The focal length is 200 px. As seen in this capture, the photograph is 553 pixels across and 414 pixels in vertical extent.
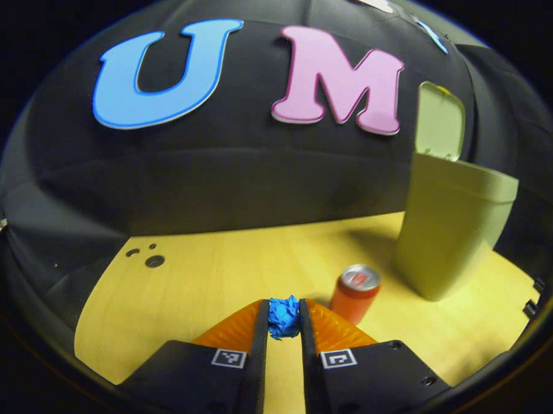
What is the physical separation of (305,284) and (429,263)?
0.825ft

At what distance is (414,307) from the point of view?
249 millimetres

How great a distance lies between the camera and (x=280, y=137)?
1.308ft

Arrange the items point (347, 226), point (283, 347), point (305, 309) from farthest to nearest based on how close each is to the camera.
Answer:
point (347, 226), point (283, 347), point (305, 309)

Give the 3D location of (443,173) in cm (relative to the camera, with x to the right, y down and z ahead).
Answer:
(27.4, -6.8, 23.0)

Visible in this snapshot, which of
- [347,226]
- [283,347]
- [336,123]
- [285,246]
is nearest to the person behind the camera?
[283,347]

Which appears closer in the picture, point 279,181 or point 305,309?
point 305,309

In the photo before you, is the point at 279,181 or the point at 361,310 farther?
the point at 279,181

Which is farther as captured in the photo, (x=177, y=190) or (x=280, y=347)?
(x=177, y=190)

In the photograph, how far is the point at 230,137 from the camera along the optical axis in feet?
1.229

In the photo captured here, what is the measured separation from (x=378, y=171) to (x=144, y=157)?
601 millimetres

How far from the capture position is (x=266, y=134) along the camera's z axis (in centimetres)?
38.8

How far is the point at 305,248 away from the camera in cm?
47.1

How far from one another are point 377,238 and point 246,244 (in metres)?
0.371

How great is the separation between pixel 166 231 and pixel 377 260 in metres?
0.559

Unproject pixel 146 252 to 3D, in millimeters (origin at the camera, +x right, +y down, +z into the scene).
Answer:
(-351, 133, 426)

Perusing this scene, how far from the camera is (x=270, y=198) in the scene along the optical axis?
1.594 feet

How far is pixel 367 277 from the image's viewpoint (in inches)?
8.79

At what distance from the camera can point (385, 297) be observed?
0.955 ft

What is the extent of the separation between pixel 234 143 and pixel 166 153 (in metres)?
0.151

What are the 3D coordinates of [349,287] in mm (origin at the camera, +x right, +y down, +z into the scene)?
(92, 115, 217)

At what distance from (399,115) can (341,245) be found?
0.446 m

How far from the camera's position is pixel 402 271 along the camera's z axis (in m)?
0.352
